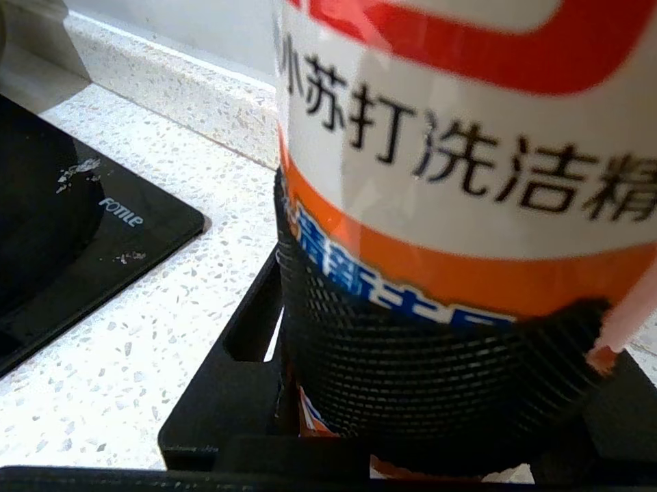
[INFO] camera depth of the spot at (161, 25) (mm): 286
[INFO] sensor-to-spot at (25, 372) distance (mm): 185
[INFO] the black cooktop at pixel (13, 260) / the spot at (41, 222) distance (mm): 26
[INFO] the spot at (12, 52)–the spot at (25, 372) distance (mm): 325
